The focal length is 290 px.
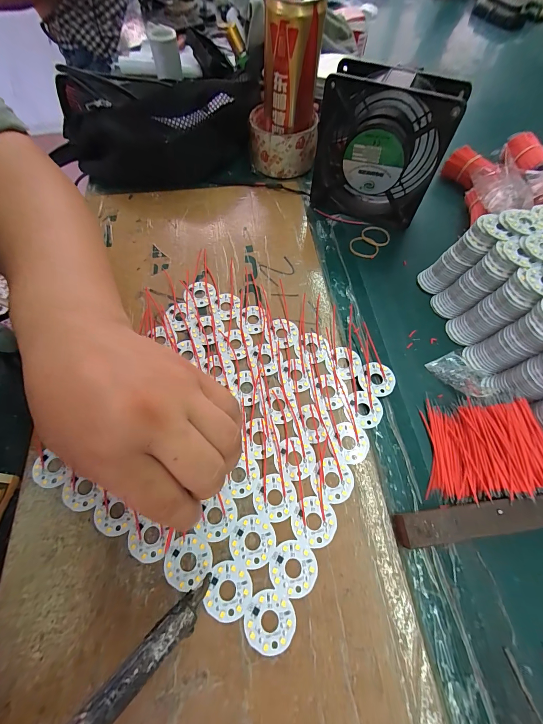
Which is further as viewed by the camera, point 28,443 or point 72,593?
point 28,443

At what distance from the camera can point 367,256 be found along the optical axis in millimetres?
321

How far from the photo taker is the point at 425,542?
19.0cm

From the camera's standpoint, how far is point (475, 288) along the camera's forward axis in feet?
0.850

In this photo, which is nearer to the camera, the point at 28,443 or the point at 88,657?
the point at 88,657

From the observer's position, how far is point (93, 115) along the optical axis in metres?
0.343

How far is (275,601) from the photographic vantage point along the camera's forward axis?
184 millimetres

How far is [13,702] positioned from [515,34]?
1209 mm

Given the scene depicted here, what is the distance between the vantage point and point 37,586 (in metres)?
0.189

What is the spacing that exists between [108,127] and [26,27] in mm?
1015

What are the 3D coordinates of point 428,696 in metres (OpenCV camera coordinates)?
(0.089, 0.189, 0.166)

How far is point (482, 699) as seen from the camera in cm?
16.8

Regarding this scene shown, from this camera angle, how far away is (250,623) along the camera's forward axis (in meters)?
0.179

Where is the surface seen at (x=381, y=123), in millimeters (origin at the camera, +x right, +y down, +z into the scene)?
(103, -222, 275)

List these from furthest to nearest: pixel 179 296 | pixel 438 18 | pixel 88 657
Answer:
1. pixel 438 18
2. pixel 179 296
3. pixel 88 657

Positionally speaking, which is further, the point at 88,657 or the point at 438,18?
the point at 438,18

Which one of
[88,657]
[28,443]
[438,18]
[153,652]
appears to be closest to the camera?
[153,652]

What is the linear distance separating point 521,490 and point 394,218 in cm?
28.2

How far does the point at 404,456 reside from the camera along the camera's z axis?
8.98 inches

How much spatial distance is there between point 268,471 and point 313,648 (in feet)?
0.337

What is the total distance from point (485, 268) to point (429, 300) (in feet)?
0.180

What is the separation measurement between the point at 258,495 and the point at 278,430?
49mm

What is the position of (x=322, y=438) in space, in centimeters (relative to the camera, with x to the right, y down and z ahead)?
(3.9, 5.9, 22.9)
